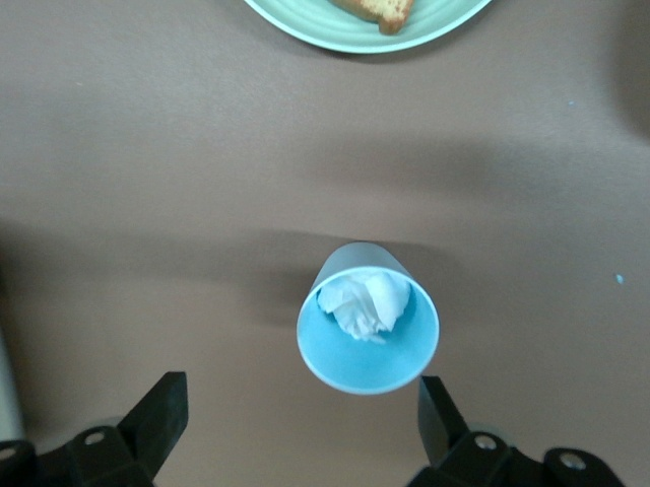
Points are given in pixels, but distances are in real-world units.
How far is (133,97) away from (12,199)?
0.12 m

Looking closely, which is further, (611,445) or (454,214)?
(611,445)

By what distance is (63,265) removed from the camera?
0.934 feet

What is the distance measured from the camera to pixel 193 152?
0.851 ft

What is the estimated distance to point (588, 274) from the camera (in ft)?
0.90

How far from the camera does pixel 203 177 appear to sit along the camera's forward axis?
26.4 centimetres

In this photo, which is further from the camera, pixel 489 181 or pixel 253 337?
pixel 253 337

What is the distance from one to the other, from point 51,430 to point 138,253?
0.18 metres

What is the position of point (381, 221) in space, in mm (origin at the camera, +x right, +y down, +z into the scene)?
(36, -18, 269)

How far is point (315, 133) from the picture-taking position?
0.832ft

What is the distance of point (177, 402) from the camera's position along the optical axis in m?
0.14

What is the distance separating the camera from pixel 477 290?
280 mm

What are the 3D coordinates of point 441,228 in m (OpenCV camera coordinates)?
(0.077, -0.013, 0.269)

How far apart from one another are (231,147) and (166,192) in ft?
0.18

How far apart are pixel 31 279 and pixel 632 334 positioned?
444 millimetres

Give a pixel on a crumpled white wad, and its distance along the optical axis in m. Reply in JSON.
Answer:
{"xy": [364, 303], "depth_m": 0.244}

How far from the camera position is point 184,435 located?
0.33 meters

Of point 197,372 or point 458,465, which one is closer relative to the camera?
point 458,465
